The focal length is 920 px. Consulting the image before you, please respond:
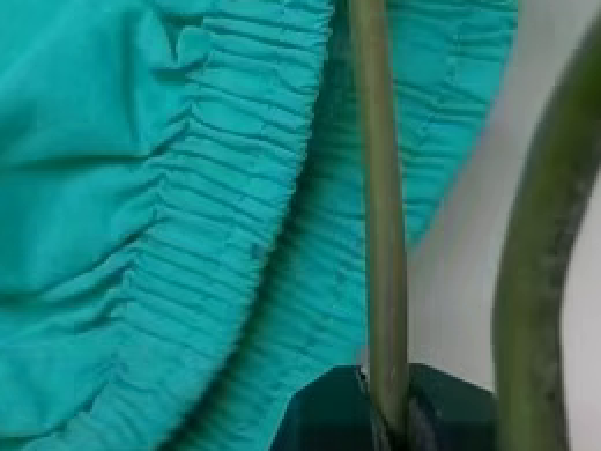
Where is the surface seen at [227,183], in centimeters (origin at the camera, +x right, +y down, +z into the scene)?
(-0.9, -0.5, 11.7)

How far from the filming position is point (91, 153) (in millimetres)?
123

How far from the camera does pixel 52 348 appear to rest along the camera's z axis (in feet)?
0.404

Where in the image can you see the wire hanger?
[361,79]

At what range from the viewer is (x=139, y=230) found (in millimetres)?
119

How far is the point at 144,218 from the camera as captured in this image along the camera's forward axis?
12.0 cm

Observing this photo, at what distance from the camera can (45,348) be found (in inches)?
4.87

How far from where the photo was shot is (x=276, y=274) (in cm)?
12.0

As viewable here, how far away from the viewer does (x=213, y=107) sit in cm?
11.8

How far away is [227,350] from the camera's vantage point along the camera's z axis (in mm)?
115

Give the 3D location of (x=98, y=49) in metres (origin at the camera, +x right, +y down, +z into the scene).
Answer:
(-0.027, -0.023, 0.124)
